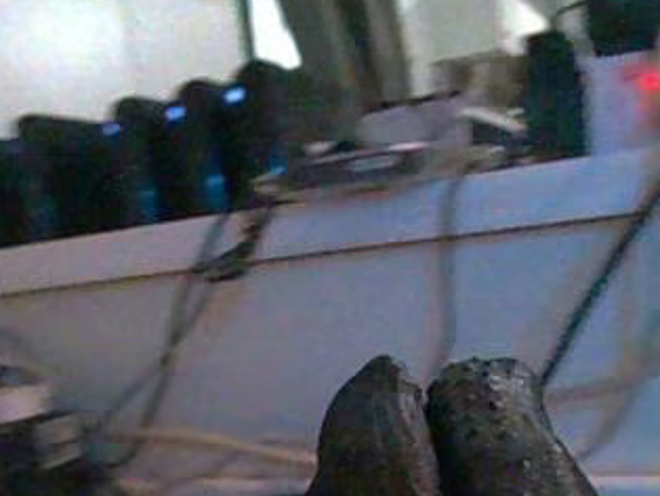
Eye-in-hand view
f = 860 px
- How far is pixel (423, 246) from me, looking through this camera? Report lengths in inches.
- 20.9 in
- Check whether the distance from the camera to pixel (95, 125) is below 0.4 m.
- no
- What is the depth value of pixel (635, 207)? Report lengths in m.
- 0.464 m
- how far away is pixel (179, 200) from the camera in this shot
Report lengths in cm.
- 68.7 cm
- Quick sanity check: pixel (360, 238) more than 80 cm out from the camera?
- no
